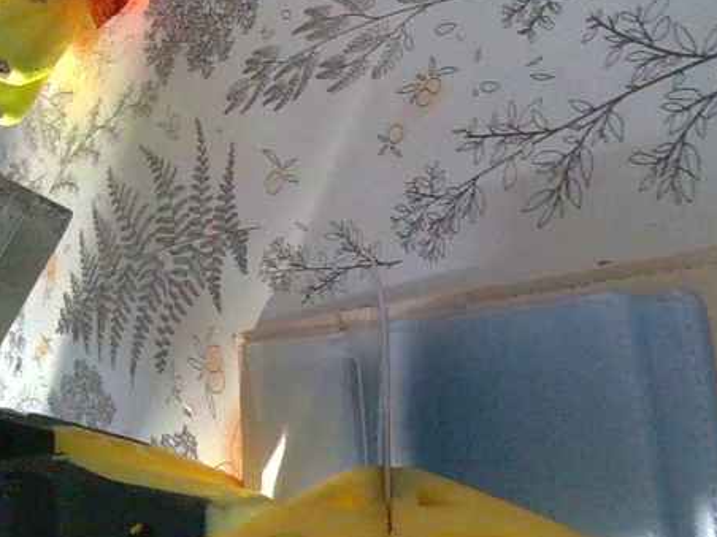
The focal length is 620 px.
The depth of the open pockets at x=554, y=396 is 4.4 inches.
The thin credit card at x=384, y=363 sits 5.4 inches from the camera.
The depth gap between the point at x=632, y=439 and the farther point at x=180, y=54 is 6.1 inches.
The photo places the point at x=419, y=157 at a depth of 6.5 inches.
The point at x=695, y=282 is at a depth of 4.4 inches.
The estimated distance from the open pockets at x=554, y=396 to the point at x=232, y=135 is 6.2 inches.
